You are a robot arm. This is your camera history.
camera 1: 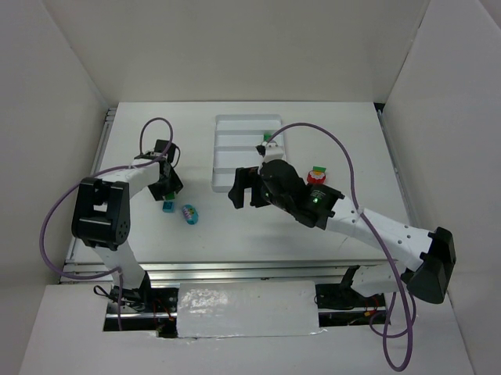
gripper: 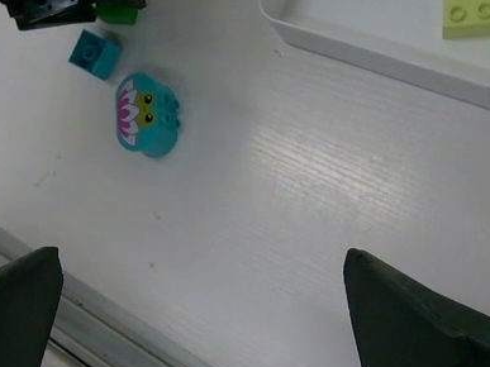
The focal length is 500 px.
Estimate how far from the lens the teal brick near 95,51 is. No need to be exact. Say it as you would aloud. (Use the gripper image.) Four hundred twenty millimetres
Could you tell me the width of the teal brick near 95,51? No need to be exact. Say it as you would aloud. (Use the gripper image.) Thirty-eight millimetres
